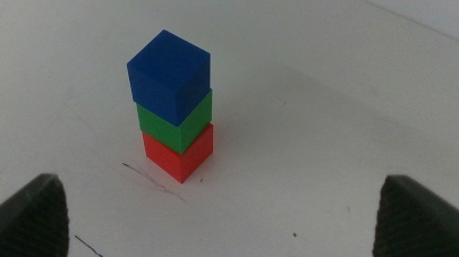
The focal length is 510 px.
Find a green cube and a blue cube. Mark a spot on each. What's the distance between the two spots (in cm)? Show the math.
Green cube: at (176, 136), depth ≈ 45.4 cm
Blue cube: at (168, 70), depth ≈ 41.6 cm
Gap in the image plane ≈ 5.8 cm
Depth gap = 45.4 - 41.6 = 3.8 cm
Distance = √(gap in the image plane² + depth gap²) = √(5.8² + 3.8²) = 6.9 cm
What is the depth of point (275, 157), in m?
0.53
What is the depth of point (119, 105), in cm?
57.2
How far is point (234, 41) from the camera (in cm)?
63.7
